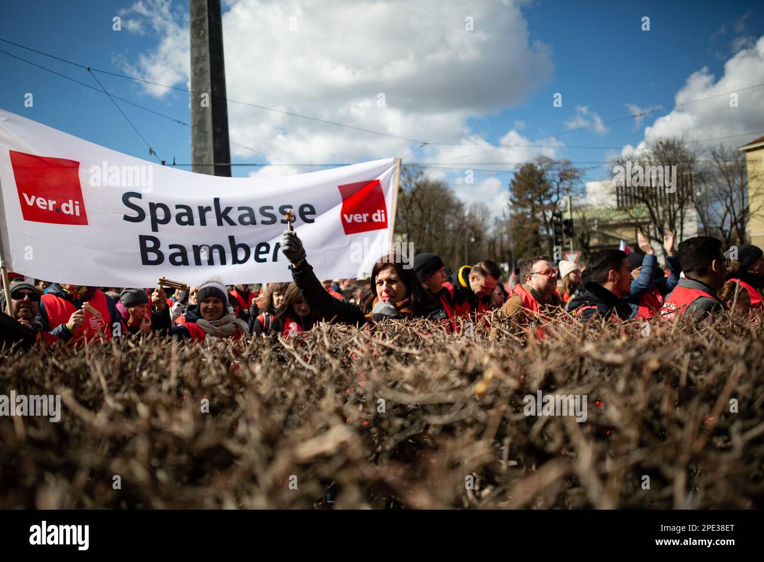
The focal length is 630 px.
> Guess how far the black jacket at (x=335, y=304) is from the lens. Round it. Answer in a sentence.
The range from the camera to the black jacket at (x=335, y=304) is 10 ft.
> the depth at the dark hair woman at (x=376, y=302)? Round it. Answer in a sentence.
Looking through the camera, the dark hair woman at (x=376, y=302) is about 10 ft away.
